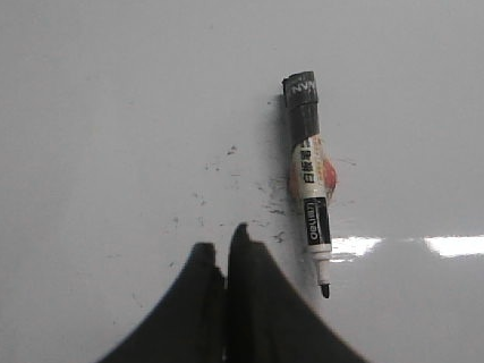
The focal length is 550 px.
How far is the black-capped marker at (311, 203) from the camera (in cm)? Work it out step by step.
Physical size ≈ 13.6 cm
Endpoints: (295, 74), (324, 296)
Size in the image = √((324 − 295)² + (296 − 74)²) = 224 px
Depth = focal length × physical size / size in the image = 550 × 13.6 / 224 = 33.4 cm
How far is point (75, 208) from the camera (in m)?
0.36
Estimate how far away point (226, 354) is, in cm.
10.6
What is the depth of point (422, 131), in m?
0.36
